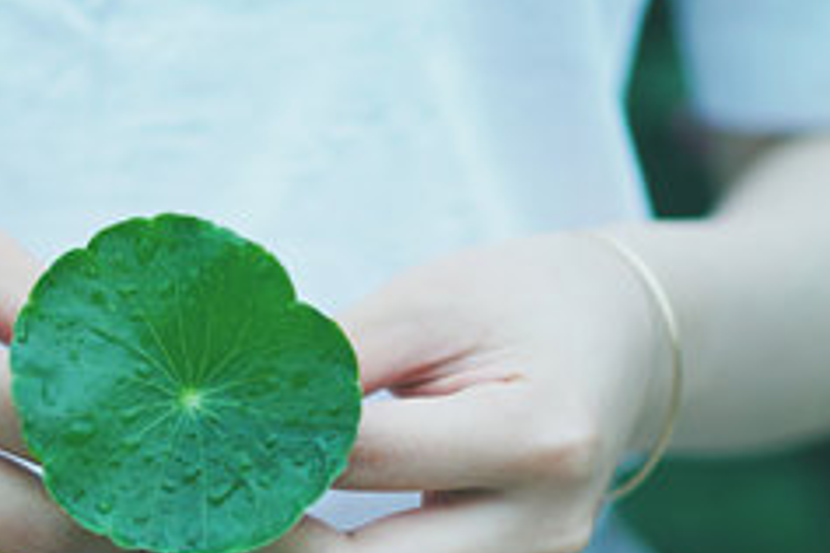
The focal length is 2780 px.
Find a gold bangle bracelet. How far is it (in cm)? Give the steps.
Pixel: (674, 369)
Endpoints: (621, 239), (649, 477)
Size in pixels = √((649 - 621)² + (477 - 239)²) = 240 px
True size ≈ 5.9 cm
Depth = focal length × true size / size in pixels = 2780 × 5.9 / 240 = 68.3 cm
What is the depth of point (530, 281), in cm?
62.9
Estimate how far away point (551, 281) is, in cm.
63.3
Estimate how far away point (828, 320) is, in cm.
71.9
